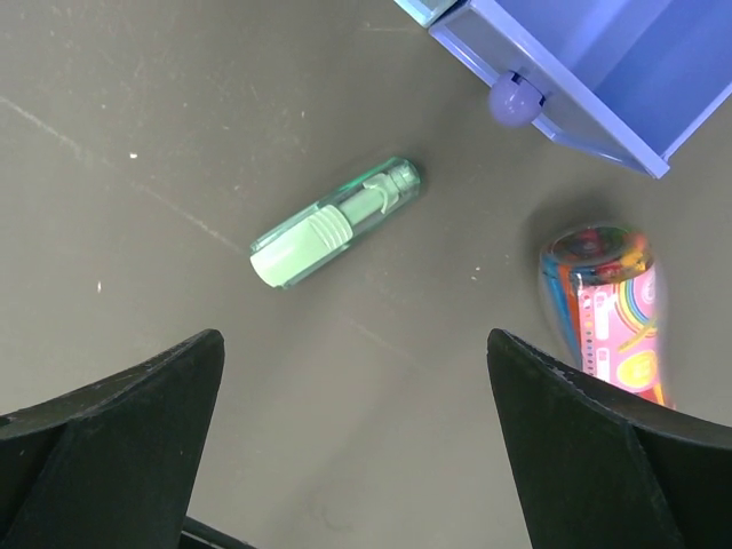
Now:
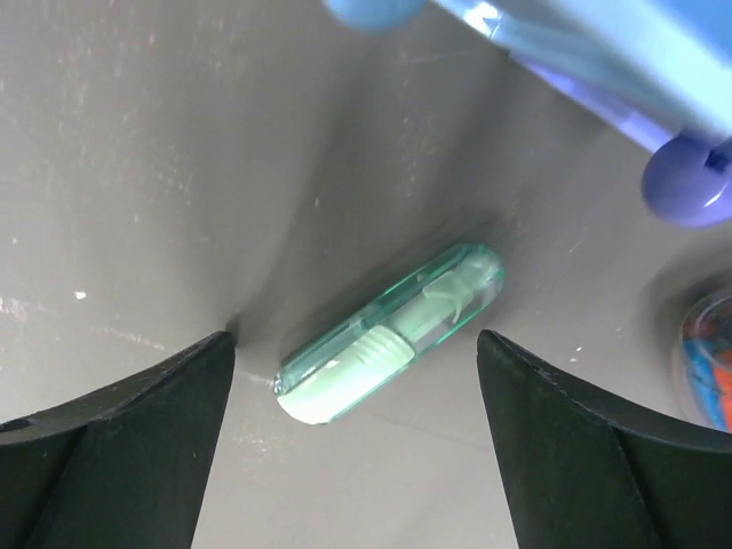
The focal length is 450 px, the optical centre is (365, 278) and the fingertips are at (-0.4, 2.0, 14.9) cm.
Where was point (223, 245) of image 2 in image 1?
[237, 134]
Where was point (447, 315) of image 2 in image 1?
[378, 205]
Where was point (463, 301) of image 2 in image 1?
[390, 196]
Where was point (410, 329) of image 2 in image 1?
[351, 212]
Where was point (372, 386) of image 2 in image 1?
[320, 256]
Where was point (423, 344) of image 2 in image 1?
[360, 228]
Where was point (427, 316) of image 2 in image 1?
[364, 203]
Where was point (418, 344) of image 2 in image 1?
[356, 227]
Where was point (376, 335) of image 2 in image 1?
[328, 212]
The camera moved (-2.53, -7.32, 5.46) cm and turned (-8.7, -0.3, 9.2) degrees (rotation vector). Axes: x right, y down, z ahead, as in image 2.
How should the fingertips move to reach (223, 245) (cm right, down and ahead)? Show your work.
Same point in image 1: (237, 134)
Lens distortion: small
With the camera's turn undone = (237, 134) rotated by (8.7, 0.3, -9.2) degrees = (204, 79)
Shift in y = 79 - 245 = -166 px
Pixels from centre = 79 - 278 = -199 px
Depth = (focal length · move down - pixels from centre · move ahead) / shift = (450 · (-7.32) - (-199) · 5.46) / (-166) = (-3294 - (-1086.54)) / (-166) = -2207.46 / (-166) = 13.3 cm
Right of the camera = (x - centre x) · depth / focal length = (223 - 365) · 13.3 / 450 = -4.2 cm
Down from the camera = (y - centre y) · depth / focal length = (245 - 278) · 13.3 / 450 = -1.0 cm
From the fingertips = (right, down, depth) - fingertips = (-4.2, -1.0, 13.3) - (-0.4, 2.0, 14.9) = (-3.8, -3.0, -1.6) cm
Would the fingertips close on that exact spot? no
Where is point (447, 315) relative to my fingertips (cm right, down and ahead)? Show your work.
Same point in image 1: (378, 205)
Lens distortion: small
With the camera's turn undone = (378, 205) rotated by (8.7, 0.3, -9.2) degrees = (363, 131)
Shift in y = 131 - 315 = -184 px
Pixels from centre = 131 - 278 = -147 px
Depth = (focal length · move down - pixels from centre · move ahead) / shift = (450 · (-7.32) - (-147) · 5.46) / (-184) = (-3294 - (-802.62)) / (-184) = -2491.38 / (-184) = 13.5 cm
Right of the camera = (x - centre x) · depth / focal length = (447 - 365) · 13.5 / 450 = 2.5 cm
Down from the camera = (y - centre y) · depth / focal length = (315 - 278) · 13.5 / 450 = 1.1 cm
From the fingertips = (right, down, depth) - fingertips = (2.5, 1.1, 13.5) - (-0.4, 2.0, 14.9) = (2.9, -0.9, -1.4) cm
Would the fingertips close on that exact spot? maybe
